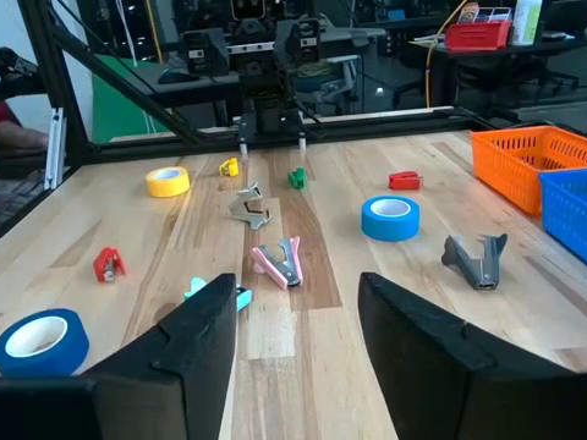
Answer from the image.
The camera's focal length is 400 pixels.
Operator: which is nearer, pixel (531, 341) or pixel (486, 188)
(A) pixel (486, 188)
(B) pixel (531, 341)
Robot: (B) pixel (531, 341)
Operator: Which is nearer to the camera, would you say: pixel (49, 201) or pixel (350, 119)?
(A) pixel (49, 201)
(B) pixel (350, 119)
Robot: (A) pixel (49, 201)
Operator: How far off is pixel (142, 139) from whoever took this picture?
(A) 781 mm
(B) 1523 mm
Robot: (A) 781 mm
